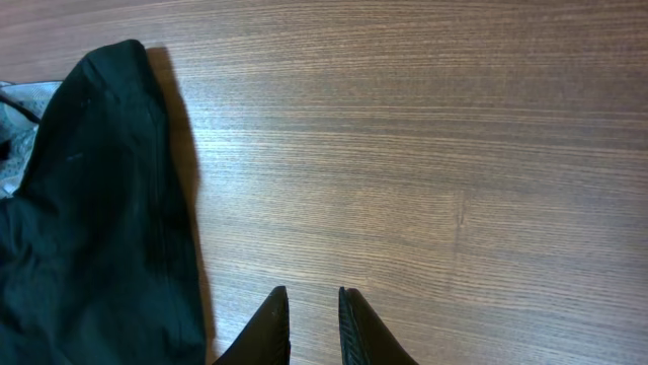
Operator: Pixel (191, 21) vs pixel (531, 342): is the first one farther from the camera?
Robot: Yes
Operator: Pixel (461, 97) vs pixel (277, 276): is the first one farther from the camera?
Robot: No
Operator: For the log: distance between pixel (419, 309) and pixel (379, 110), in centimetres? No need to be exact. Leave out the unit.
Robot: 19
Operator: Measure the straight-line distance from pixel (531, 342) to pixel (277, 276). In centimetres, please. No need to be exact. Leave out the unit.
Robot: 24
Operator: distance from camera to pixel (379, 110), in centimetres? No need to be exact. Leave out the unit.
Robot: 30
